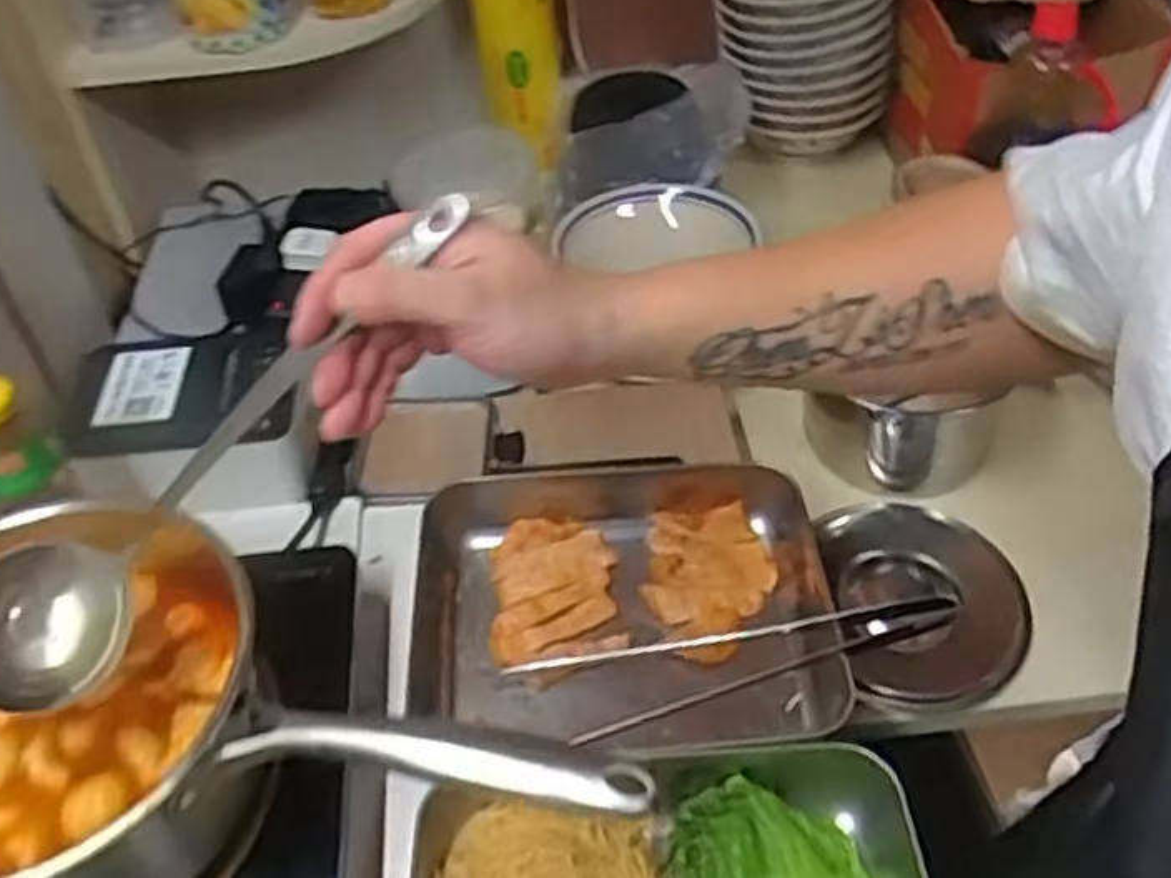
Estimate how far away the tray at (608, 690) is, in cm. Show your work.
Opposite edges: (411, 627), (833, 602)
Physical size ≈ 27.2 cm
Apparent size = √((833 − 411)² + (627 − 602)²) = 423 px
Focal length ≈ 1030 px
Depth = focal length × physical size ÷ apparent size = 1030 × 27.2 ÷ 423 = 66.2 cm
